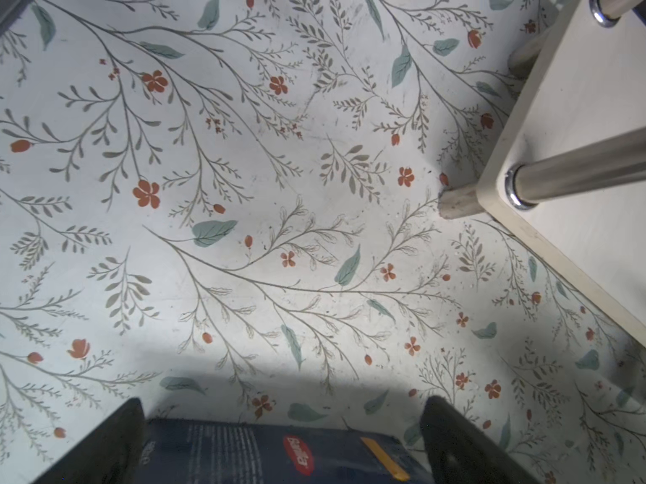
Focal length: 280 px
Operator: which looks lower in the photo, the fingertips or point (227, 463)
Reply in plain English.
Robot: Point (227, 463) is lower in the photo.
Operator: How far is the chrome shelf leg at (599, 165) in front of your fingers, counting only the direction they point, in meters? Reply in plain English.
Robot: Depth-wise, along the approach, the chrome shelf leg at (599, 165) lies in front of the fingers by 0.086 meters.
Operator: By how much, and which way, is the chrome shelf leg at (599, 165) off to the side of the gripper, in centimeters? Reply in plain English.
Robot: Measured left/right from the fingertips, the chrome shelf leg at (599, 165) sits 16.3 centimeters right.
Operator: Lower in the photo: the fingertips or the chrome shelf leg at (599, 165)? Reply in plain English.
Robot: The fingertips are lower in the photo.
